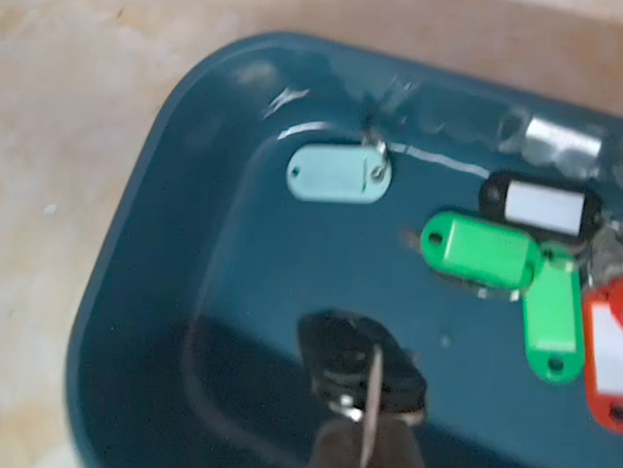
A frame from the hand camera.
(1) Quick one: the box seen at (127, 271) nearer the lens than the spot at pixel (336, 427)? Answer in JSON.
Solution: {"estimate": false}
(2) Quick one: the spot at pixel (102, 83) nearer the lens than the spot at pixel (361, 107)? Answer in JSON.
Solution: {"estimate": false}
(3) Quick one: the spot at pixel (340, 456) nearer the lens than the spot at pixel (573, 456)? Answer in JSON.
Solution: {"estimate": true}
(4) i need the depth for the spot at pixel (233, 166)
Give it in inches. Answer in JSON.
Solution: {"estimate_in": 10.9}
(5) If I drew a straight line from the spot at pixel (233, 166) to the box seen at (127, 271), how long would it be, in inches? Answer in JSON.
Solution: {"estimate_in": 2.6}
